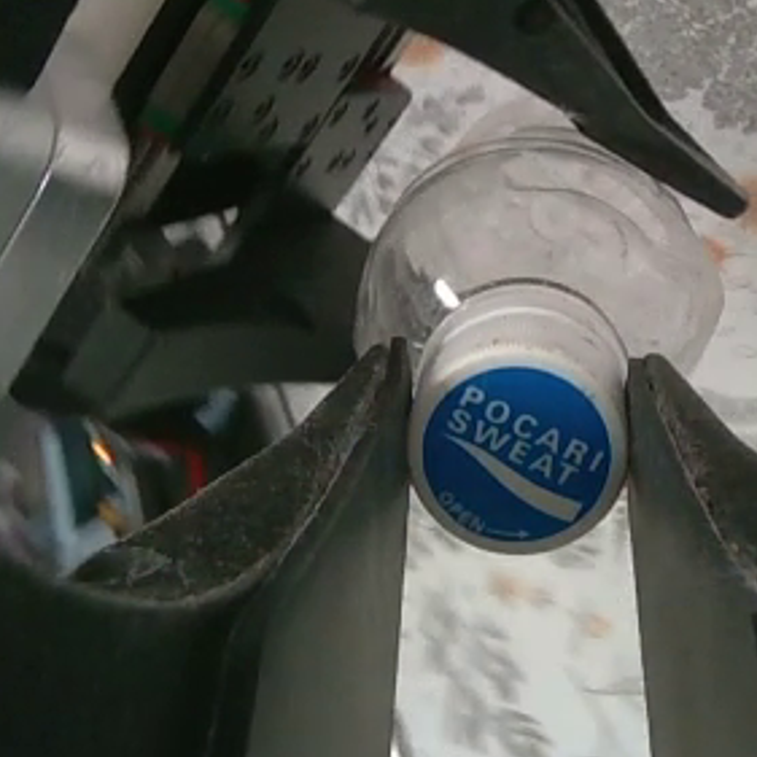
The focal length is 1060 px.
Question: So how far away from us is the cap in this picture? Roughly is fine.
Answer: That's 13 cm.

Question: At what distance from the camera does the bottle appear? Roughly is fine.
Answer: Maybe 19 cm.

